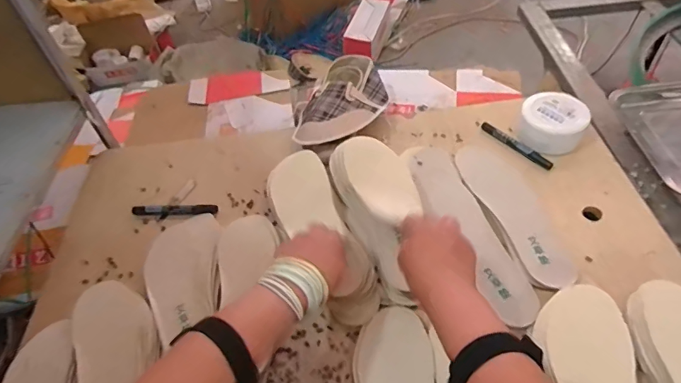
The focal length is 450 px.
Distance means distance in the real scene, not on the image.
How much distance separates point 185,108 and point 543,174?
0.763m

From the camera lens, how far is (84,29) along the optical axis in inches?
91.82

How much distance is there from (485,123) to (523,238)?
0.249m

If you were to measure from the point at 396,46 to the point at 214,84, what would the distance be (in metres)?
1.290

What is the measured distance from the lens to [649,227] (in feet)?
2.128

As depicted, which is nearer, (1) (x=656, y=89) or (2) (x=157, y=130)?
(1) (x=656, y=89)

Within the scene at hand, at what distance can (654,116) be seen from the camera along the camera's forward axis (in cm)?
79.0

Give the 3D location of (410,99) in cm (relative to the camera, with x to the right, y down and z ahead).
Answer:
(14.0, -18.5, 90.3)

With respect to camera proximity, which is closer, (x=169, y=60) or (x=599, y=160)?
(x=599, y=160)

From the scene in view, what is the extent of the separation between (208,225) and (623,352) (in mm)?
564

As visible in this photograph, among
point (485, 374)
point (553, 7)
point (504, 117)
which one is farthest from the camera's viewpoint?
point (553, 7)

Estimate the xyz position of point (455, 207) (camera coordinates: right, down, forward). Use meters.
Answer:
(0.170, 0.024, 0.664)

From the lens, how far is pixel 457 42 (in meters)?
2.259

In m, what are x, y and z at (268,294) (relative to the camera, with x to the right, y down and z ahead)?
(-0.067, 0.096, 0.420)

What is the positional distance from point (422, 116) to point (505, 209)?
10.23 inches

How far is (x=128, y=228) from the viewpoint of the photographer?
28.47 inches

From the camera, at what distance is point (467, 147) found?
2.530 ft

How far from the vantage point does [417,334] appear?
523 millimetres

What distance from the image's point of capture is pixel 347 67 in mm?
860

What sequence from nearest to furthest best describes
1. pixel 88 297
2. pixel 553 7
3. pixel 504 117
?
pixel 88 297, pixel 504 117, pixel 553 7

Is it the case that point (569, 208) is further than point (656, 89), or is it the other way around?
point (656, 89)

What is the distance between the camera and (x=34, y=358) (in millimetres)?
547

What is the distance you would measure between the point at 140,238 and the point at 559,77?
91.8 centimetres
